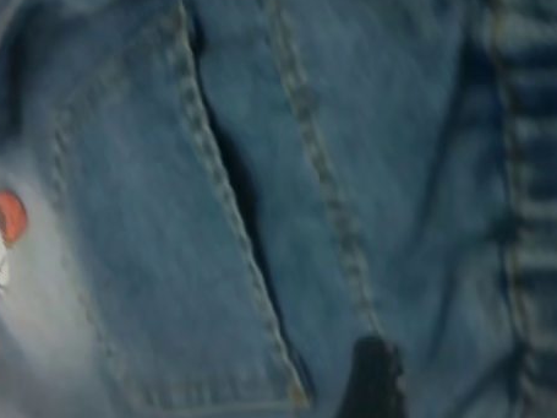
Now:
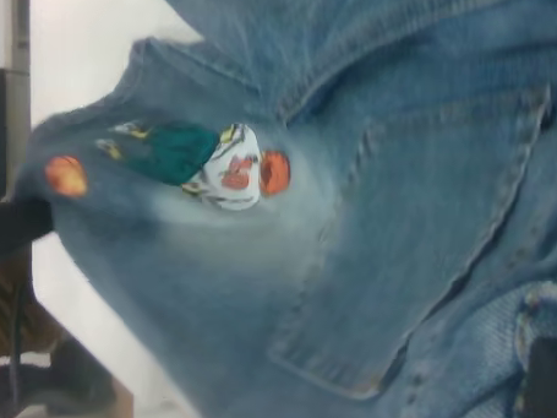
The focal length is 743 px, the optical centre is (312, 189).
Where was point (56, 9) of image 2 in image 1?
out of view
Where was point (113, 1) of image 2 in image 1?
out of view
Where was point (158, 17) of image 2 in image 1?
out of view
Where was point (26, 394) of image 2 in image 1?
out of view
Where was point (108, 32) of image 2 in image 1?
out of view
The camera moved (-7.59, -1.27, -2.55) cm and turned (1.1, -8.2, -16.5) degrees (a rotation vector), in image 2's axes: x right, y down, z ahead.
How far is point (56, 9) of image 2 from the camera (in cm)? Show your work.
Same point in image 1: out of view, so can't triangulate
Estimated depth ~ 76.0 cm
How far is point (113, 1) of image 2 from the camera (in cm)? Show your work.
Same point in image 1: out of view, so can't triangulate
Estimated depth ~ 61.5 cm
